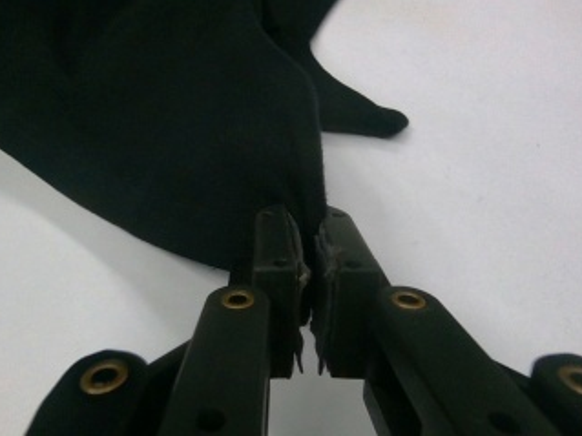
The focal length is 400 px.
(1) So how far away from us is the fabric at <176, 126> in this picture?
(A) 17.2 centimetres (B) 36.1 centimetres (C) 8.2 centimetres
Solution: A
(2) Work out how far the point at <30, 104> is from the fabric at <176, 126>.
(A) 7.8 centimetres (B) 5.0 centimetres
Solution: A
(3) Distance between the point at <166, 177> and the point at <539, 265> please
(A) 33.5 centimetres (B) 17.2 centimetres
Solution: B
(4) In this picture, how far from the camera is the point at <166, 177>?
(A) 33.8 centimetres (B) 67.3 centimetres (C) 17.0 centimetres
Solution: C
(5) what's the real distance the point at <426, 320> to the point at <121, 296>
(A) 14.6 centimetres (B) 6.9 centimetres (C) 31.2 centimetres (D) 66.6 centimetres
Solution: A
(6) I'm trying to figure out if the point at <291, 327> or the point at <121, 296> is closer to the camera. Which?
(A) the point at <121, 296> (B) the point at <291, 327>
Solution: B
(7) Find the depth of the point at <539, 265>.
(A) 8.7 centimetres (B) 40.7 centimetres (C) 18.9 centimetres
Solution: C
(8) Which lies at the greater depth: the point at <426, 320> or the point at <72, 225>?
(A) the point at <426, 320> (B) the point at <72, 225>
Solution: B
